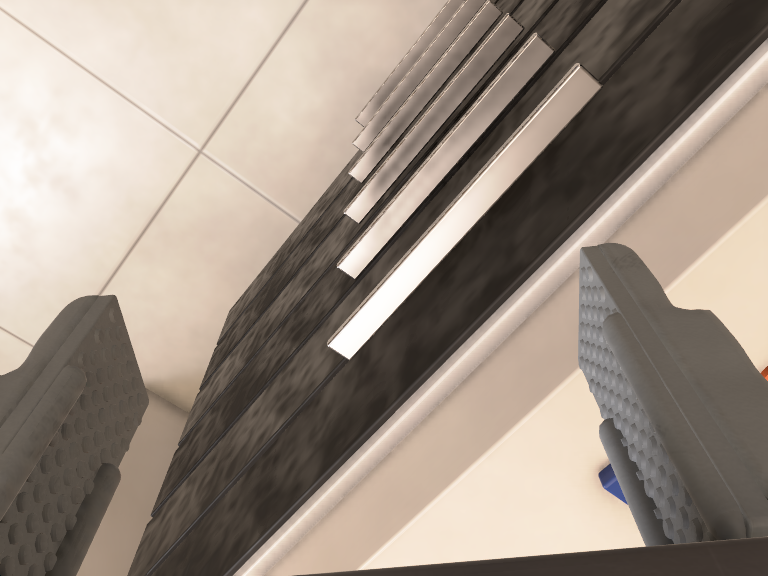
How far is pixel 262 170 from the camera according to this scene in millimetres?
1160

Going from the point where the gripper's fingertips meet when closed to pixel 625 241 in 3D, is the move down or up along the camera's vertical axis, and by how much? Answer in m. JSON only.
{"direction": "up", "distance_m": 0.031}

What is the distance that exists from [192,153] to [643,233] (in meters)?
0.930

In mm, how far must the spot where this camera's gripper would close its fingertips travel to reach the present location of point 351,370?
378

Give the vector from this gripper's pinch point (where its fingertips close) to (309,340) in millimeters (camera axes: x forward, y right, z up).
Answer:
(519, -63, -41)

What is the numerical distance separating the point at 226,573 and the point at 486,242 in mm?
288

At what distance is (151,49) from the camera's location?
42.30 inches

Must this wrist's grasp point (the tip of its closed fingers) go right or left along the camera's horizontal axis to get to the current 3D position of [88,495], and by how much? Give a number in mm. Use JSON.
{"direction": "left", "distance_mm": 46}

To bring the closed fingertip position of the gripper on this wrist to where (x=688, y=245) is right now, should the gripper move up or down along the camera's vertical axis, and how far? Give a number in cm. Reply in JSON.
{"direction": "up", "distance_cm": 2.7}

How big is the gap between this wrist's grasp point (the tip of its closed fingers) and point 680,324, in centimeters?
6.7

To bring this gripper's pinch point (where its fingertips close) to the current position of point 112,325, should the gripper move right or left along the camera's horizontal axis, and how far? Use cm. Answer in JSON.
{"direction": "left", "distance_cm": 4.8}

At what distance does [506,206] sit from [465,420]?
6.09 inches

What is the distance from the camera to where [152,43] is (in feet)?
3.512

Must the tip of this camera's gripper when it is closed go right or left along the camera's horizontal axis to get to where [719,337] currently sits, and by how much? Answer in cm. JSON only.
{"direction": "right", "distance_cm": 5.7}

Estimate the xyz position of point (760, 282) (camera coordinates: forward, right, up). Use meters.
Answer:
(0.304, 0.159, 0.002)

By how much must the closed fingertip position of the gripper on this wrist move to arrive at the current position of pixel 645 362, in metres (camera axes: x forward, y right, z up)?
(-0.046, 0.046, -0.003)

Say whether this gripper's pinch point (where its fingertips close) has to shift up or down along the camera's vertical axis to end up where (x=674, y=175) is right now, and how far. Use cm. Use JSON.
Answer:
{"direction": "up", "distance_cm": 6.4}

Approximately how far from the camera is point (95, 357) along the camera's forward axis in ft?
0.443

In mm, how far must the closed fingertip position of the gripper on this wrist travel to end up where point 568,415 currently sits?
210

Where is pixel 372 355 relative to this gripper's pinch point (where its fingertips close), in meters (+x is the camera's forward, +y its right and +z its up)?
(0.356, -0.002, -0.039)
